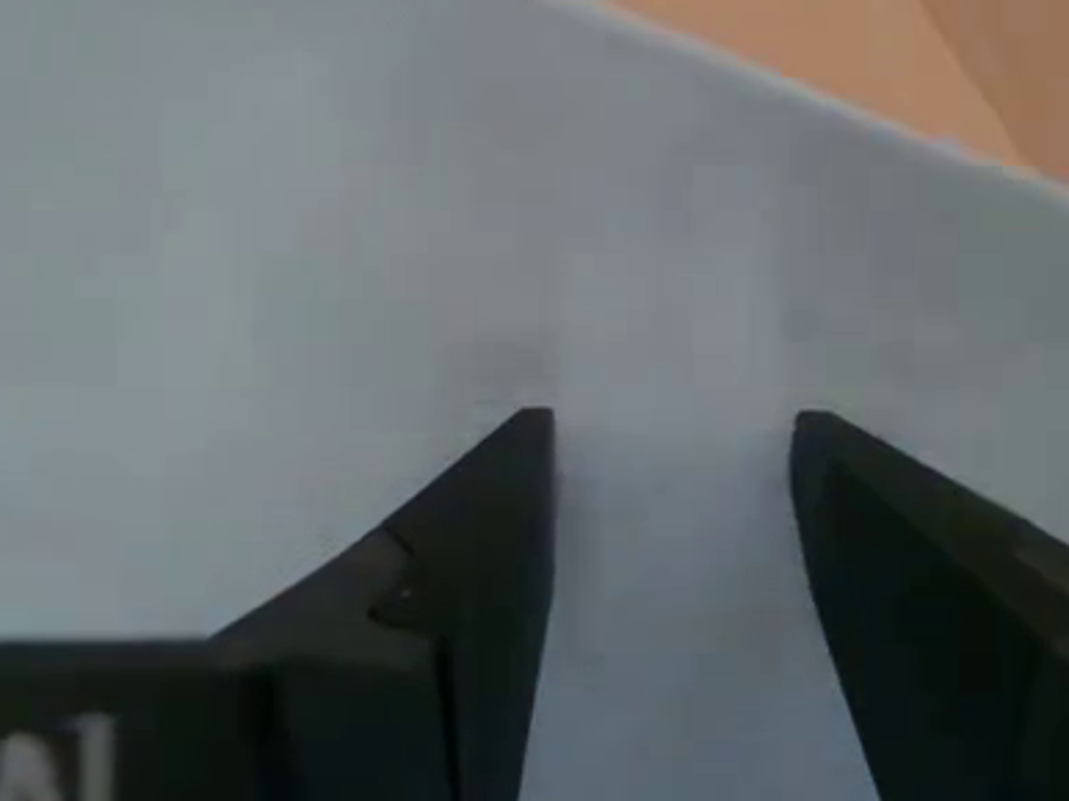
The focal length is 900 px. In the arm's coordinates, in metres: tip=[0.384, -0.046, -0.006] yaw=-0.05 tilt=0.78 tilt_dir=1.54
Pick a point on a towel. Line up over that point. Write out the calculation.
Towel: at (661, 365)
Spot straight below the gripper: (685, 470)
Offset right in the picture ≈ -0.003 m
Offset up in the picture ≈ 0.013 m
Picture right, in the arm's axes = (cos(yaw), sin(yaw)) = (cos(-0.05), sin(-0.05)) = (0.999, -0.050)
Picture up, in the arm's axes = (-sin(yaw), cos(yaw)) = (0.050, 0.999)
Move = offset right * picture right + offset up * picture up = -0.003 * (0.999, -0.050) + 0.013 * (0.050, 0.999) = (-0.002, 0.013) m
New position = tip + move = (0.384, -0.046) + (-0.002, 0.013) = (0.382, -0.033) m
Length of the move = sqrt((-0.002)^2 + 0.013^2) = 0.013 m
Lined up before the move (within 0.02 m)? 0.013 < 0.02, so yes
